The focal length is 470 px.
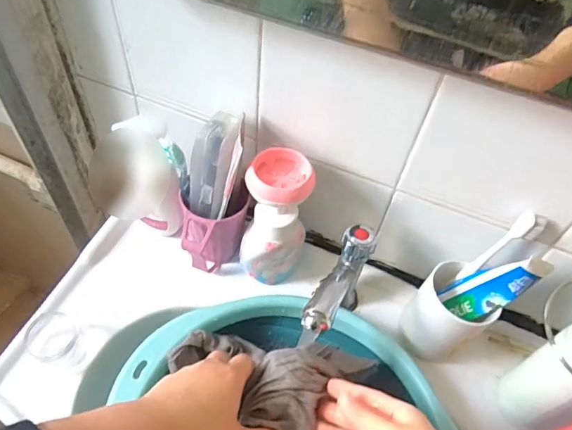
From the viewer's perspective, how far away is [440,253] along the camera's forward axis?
513 mm

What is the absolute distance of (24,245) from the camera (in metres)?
1.474

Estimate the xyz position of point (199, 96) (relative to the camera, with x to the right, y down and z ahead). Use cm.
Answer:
(-9.5, -13.1, 51.8)

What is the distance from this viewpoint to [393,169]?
45.7cm

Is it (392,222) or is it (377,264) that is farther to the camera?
(377,264)

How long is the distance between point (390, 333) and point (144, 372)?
0.886 ft

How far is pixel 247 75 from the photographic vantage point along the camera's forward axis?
44.7 centimetres

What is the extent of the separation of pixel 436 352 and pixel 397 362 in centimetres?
4.3

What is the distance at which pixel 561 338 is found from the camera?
1.375ft

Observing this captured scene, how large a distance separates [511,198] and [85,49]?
470mm

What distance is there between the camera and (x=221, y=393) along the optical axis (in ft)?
1.169

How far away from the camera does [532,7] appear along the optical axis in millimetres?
276

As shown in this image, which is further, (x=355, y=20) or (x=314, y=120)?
(x=355, y=20)

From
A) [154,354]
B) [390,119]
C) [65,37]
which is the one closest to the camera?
[390,119]

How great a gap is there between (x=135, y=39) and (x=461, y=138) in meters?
0.332

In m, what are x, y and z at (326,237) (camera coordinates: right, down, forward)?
(0.050, 0.028, 0.582)

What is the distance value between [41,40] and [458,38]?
42.2 cm

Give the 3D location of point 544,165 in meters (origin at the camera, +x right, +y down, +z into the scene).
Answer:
(0.214, -0.041, 0.392)

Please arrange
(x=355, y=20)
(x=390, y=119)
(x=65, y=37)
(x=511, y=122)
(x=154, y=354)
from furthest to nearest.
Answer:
(x=355, y=20), (x=65, y=37), (x=154, y=354), (x=390, y=119), (x=511, y=122)

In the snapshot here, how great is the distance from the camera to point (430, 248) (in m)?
0.518

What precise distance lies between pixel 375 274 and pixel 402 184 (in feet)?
0.499

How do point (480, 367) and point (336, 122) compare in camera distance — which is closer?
point (336, 122)

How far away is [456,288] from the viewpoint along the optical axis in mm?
491
